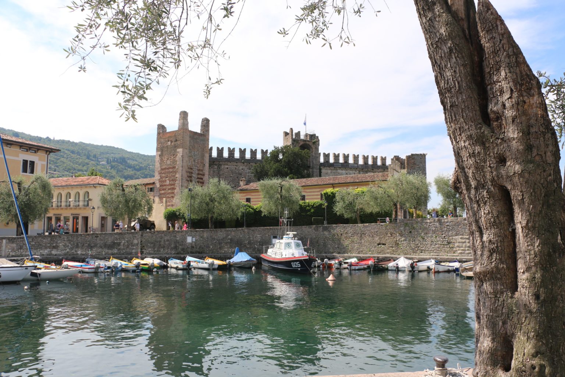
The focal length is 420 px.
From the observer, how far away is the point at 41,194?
1457 inches

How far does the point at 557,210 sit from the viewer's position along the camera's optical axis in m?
4.09

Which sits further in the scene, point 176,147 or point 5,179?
point 176,147

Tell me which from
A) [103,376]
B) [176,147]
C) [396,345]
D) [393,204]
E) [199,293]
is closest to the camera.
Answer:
[103,376]

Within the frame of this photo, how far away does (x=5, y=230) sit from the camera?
39.4 metres

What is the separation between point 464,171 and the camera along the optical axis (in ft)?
14.7

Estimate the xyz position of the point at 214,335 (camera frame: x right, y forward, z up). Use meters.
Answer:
(-2.12, 13.25, -4.57)

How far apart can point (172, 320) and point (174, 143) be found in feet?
117

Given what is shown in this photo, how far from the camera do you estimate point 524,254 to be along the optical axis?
4137 millimetres

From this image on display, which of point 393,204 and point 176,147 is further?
point 176,147

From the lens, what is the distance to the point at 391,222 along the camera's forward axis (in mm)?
36281

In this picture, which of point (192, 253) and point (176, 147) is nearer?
point (192, 253)

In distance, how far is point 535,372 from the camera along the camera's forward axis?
13.6 feet

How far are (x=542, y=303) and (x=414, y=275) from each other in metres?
25.7

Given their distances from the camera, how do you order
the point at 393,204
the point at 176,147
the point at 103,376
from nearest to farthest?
the point at 103,376 < the point at 393,204 < the point at 176,147

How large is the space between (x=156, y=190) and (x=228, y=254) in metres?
15.2

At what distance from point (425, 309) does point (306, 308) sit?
15.6ft

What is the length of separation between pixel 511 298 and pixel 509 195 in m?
1.05

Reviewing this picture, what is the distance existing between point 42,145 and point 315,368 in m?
42.8

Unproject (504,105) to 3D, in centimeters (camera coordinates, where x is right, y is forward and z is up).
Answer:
(220, 421, 82)

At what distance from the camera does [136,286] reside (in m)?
24.5

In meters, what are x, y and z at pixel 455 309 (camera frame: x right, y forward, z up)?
(6.88, 16.84, -4.79)

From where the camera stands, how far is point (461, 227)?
104 feet
